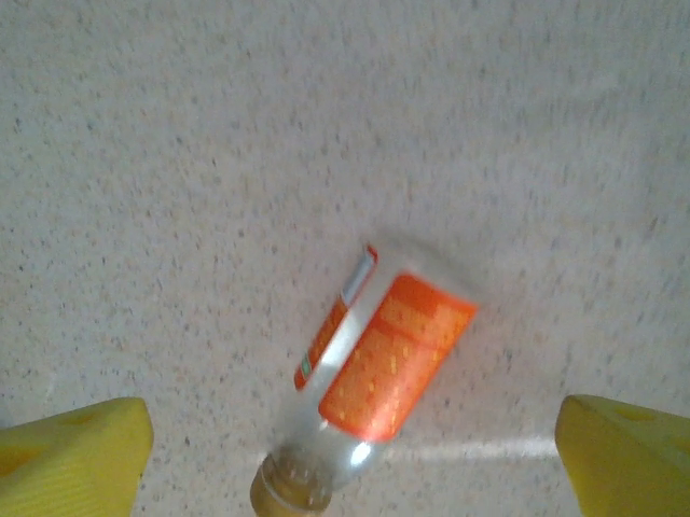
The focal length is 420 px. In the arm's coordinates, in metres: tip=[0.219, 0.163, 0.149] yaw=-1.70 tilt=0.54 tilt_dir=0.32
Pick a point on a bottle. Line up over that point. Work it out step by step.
Bottle: pixel (388, 365)
Where the gripper would land: (403, 352)
Gap right in the image ≈ -0.006 m
Gap up in the image ≈ -0.006 m
Image right, in the arm's axes = (cos(yaw), sin(yaw)) = (cos(-1.70), sin(-1.70)) = (-0.129, -0.992)
Image up, in the arm's axes = (-sin(yaw), cos(yaw)) = (0.992, -0.129)
Move = gap right × image right + gap up × image up = -0.006 × (-0.129, -0.992) + (-0.006) × (0.992, -0.129) = (-0.005, 0.007) m
Target = tip + move = (0.219, 0.163) + (-0.005, 0.007) = (0.214, 0.170) m
Length of the move = √((-0.005)² + 0.007²) = 0.009 m
Lined up to begin with (within 0.02 m)? 0.009 < 0.02, so yes
